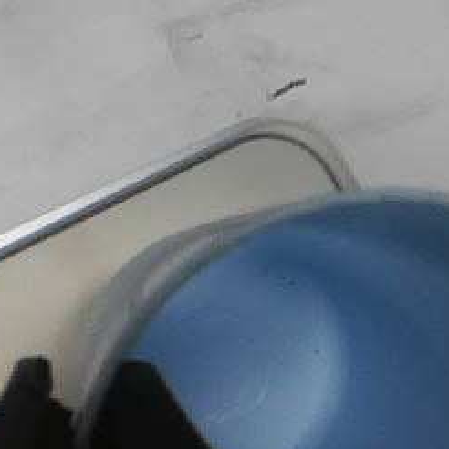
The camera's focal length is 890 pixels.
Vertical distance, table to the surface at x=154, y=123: 0.000 m
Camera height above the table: 0.289 m
